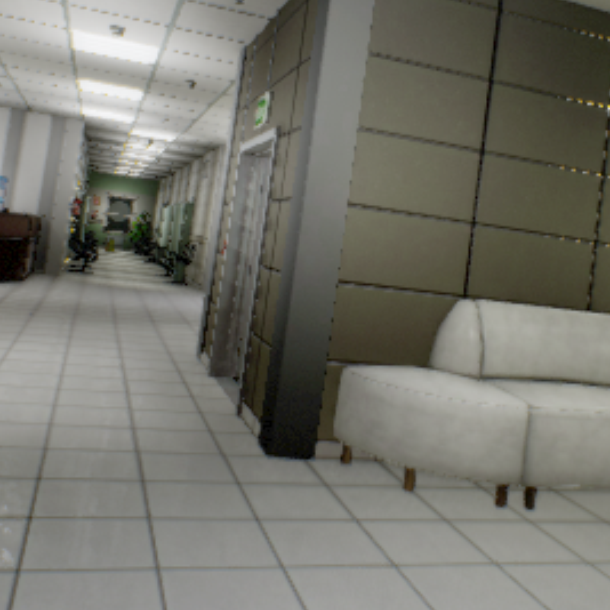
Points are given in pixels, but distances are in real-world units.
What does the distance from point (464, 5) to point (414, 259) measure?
1766mm

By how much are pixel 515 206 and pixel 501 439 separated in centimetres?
168

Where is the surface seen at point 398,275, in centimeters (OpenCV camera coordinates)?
(63, -23, 479)

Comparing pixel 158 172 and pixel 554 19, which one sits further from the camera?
pixel 158 172

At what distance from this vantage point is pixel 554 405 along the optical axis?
4.23 metres

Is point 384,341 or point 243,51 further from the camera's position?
point 243,51

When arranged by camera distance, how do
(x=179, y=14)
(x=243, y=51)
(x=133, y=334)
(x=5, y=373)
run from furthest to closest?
(x=133, y=334) > (x=243, y=51) > (x=179, y=14) > (x=5, y=373)

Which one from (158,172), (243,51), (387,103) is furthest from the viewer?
(158,172)

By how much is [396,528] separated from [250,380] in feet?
6.66

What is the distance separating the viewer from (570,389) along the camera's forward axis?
4581 mm

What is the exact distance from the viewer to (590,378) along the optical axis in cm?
496

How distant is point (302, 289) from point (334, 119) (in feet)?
3.56

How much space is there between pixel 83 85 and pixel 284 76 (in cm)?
662

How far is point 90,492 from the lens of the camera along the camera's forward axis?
3765mm

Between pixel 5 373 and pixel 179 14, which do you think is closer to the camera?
pixel 5 373

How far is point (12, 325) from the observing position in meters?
8.47

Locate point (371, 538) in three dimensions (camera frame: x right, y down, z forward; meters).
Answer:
(0.33, 1.06, 3.60)

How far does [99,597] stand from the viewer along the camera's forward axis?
9.14 feet

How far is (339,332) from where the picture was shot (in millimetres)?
4729

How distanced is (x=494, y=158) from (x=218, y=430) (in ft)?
8.66

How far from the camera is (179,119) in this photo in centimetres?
1332

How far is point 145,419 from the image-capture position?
17.1 feet

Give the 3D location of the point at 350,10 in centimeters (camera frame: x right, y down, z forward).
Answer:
(30, -191, 446)
